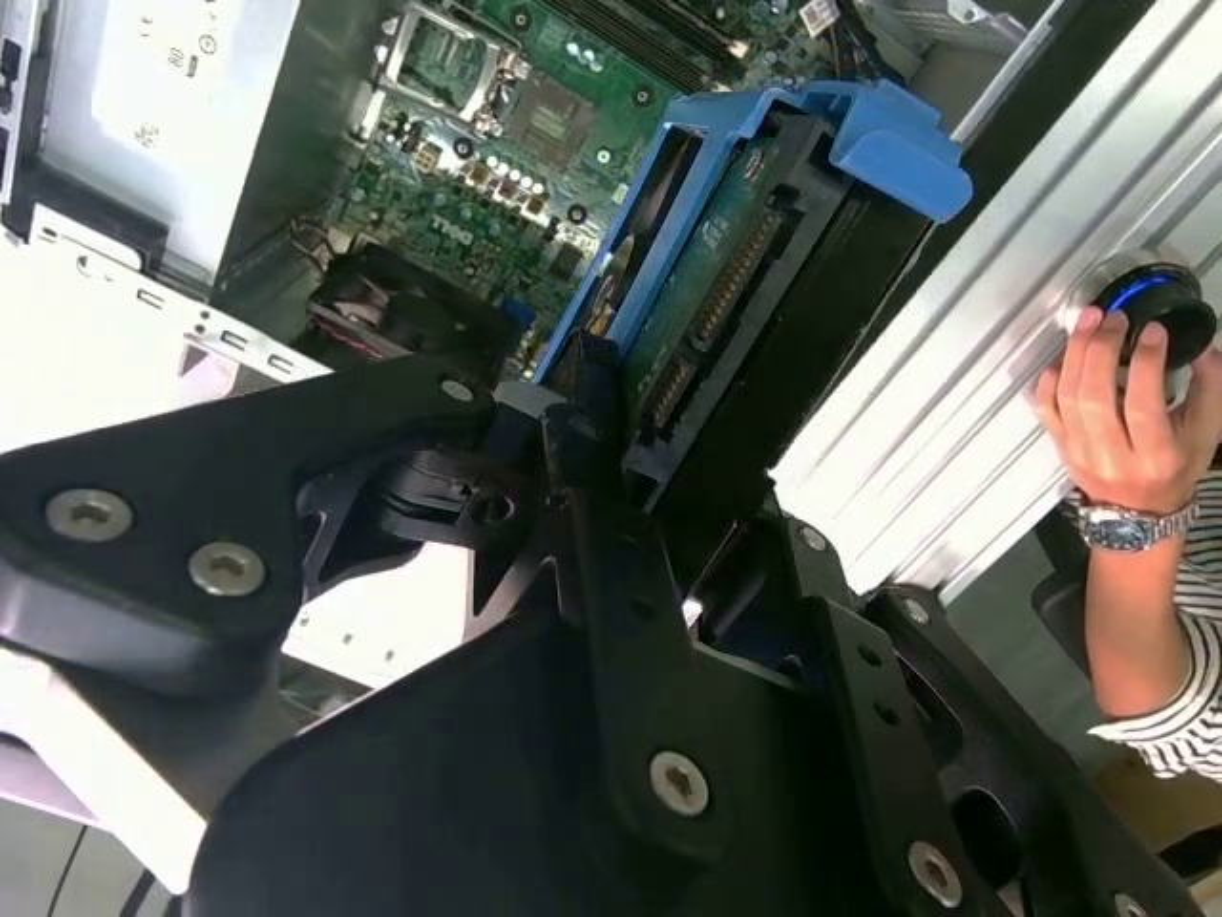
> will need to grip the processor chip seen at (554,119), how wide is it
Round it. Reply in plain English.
The processor chip seen at (554,119) is approximately 4 centimetres in width.
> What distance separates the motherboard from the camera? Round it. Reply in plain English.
The camera sees the motherboard at a depth of 42 centimetres.
